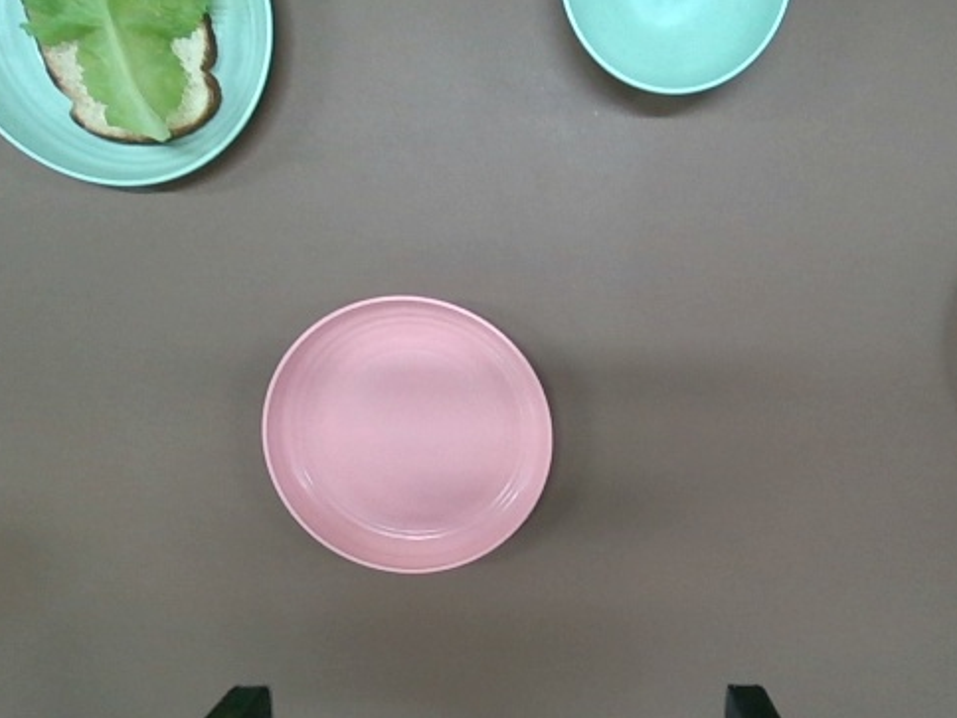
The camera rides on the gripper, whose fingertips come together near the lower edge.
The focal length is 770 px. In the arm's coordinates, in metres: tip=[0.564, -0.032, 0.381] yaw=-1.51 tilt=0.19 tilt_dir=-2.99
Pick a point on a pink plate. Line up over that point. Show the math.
Pink plate: pixel (408, 434)
Going straight down, the gripper lands at: (523, 356)
Error right in the picture ≈ -0.085 m
Error up in the picture ≈ -0.058 m
Picture right, in the arm's axes = (cos(yaw), sin(yaw)) = (cos(-1.51), sin(-1.51)) = (0.061, -0.998)
Picture up, in the arm's axes = (-sin(yaw), cos(yaw)) = (0.998, 0.061)
Move = error right × picture right + error up × picture up = -0.085 × (0.061, -0.998) + (-0.058) × (0.998, 0.061) = (-0.063, 0.081) m
New position = tip + move = (0.564, -0.032) + (-0.063, 0.081) = (0.501, 0.049) m
Distance to move = √((-0.063)² + 0.081²) = 0.103 m
Lined up to begin with (within 0.02 m)? 0.103 ≥ 0.02, so no
